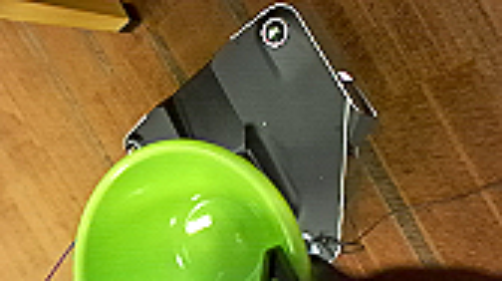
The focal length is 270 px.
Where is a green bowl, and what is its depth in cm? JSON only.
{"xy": [189, 219], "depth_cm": 16.4}
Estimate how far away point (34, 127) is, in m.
1.502
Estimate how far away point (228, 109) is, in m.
0.660
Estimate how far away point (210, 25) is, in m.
0.907
